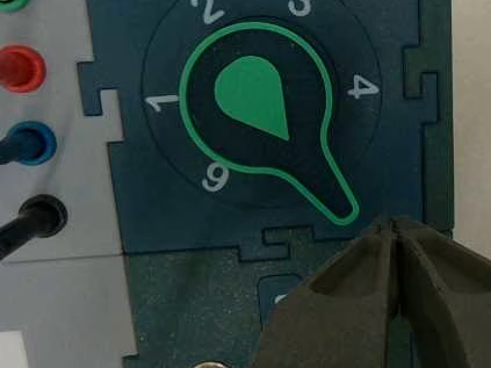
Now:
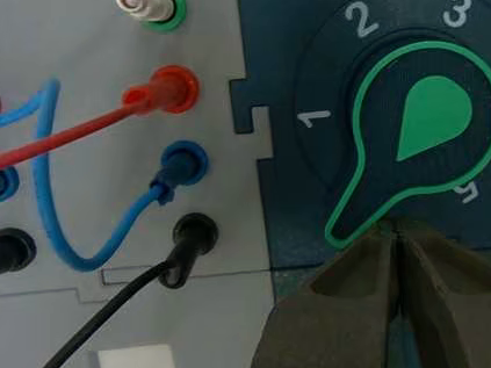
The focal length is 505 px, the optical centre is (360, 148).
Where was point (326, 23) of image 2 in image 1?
[172, 9]
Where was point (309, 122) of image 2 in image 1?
[158, 106]
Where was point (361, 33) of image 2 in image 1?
[207, 19]
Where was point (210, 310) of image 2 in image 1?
[62, 296]
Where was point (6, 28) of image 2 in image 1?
out of view
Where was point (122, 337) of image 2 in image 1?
out of view
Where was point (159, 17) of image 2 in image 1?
out of view
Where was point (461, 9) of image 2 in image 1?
out of view
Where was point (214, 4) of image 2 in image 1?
out of view
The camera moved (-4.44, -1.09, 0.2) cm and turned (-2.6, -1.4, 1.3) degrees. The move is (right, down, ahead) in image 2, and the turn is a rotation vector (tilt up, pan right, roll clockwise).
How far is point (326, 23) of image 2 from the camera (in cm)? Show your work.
Match in image 1: (172, 9)
Lens distortion: small
Without the rotation = (172, 9) rotated by (2.6, 1.4, -1.3) degrees = (180, -10)
Parallax in x = 180 - 326 = -146 px
Pixels from centre = 180 - 360 = -180 px
Depth = (focal length · move right - pixels from centre · move ahead) / parallax = (505 · (-4.44) - (-180) · 0.2) / (-146) = (-2242.2 - (-36)) / (-146) = -2206.2 / (-146) = 15.1 cm
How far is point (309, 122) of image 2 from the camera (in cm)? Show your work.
Match in image 1: (158, 106)
Lens distortion: small
Without the rotation = (158, 106) rotated by (2.6, 1.4, -1.3) degrees = (170, 88)
Parallax in x = 170 - 309 = -139 px
Pixels from centre = 170 - 360 = -190 px
Depth = (focal length · move right - pixels from centre · move ahead) / parallax = (505 · (-4.44) - (-190) · 0.2) / (-139) = (-2242.2 - (-38)) / (-139) = -2204.2 / (-139) = 15.9 cm
